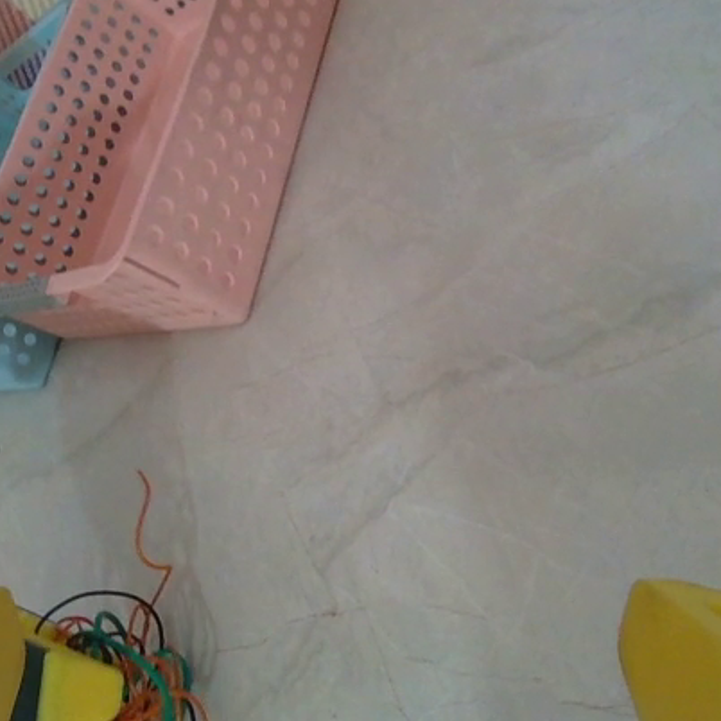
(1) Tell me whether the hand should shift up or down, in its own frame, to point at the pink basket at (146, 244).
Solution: down
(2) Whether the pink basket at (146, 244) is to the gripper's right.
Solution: no
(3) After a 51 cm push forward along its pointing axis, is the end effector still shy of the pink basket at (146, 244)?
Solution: no
